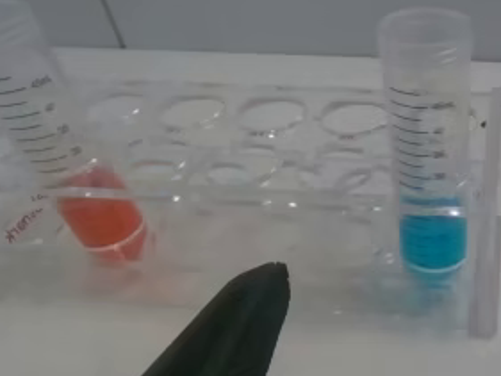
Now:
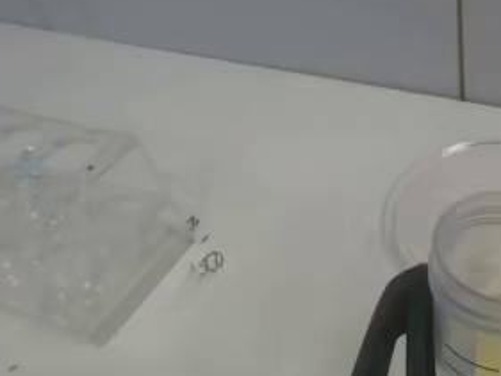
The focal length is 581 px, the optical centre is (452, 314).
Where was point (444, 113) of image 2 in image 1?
out of view
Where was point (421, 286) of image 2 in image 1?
on the gripper
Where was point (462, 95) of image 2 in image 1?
out of view
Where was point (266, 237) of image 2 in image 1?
out of view
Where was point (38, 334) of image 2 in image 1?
[400, 342]
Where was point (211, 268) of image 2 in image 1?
out of view
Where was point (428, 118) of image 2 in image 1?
out of view
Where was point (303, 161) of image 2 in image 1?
out of view
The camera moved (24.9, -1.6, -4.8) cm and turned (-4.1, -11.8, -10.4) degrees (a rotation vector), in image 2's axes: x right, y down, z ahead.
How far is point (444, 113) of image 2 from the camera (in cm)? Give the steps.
Match in image 1: out of view, so can't triangulate
Depth by eye ≈ 40.6 cm
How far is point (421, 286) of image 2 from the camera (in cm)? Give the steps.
Match in image 1: it moves with the camera, so can't triangulate
Depth by eye ≈ 11.8 cm
